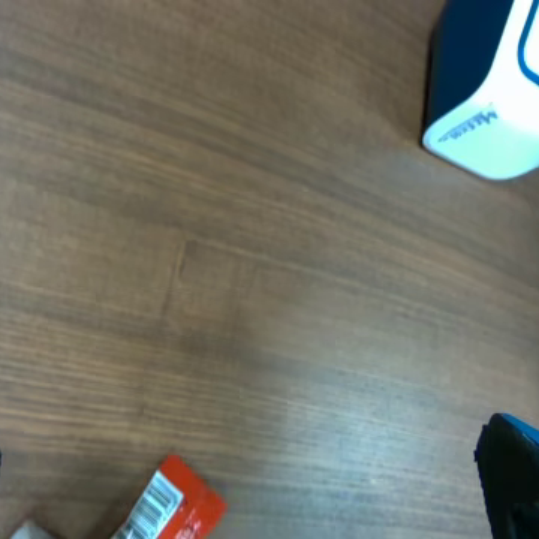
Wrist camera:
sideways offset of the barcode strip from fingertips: left: 33 millimeters
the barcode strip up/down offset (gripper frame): down: 99 millimeters
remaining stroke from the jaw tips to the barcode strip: 63 millimeters
